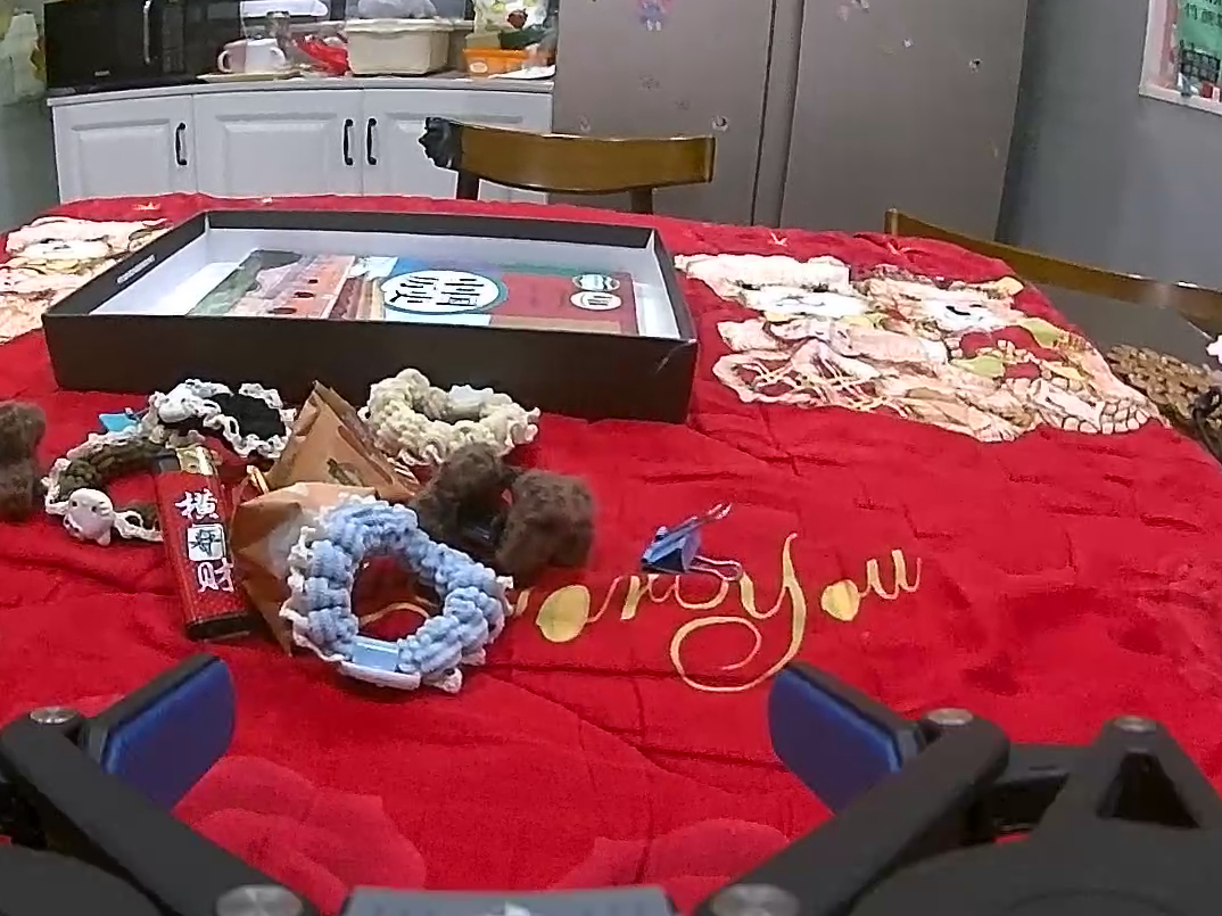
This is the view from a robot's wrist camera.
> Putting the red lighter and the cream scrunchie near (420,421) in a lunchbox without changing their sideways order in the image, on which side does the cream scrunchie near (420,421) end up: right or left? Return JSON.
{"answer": "right"}
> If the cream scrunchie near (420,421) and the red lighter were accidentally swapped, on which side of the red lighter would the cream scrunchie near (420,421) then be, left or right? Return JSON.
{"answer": "left"}
